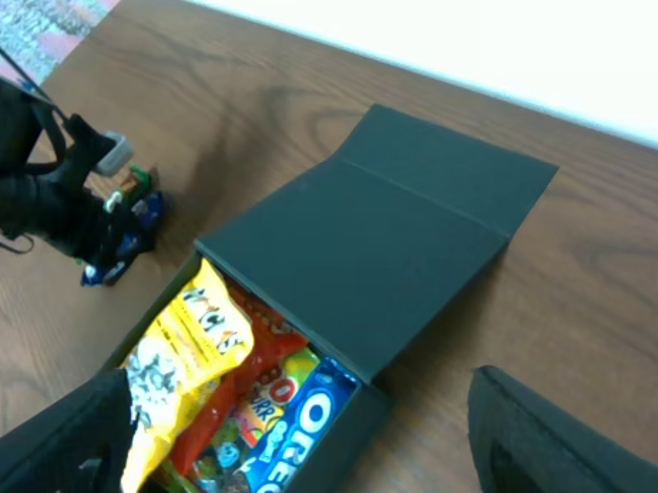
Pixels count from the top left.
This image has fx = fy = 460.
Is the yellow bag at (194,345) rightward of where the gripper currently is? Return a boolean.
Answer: False
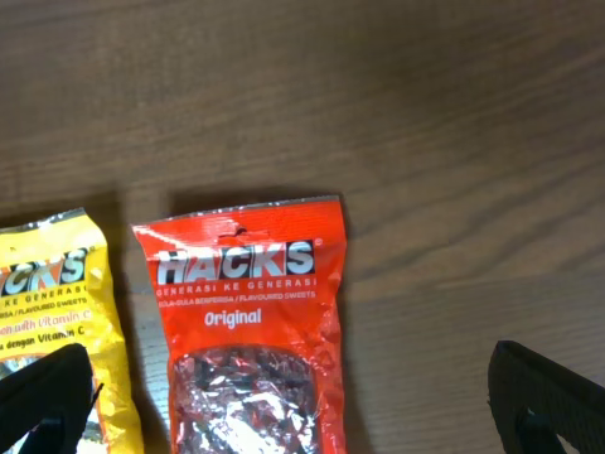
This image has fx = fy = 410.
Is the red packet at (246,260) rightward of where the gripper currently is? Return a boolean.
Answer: False
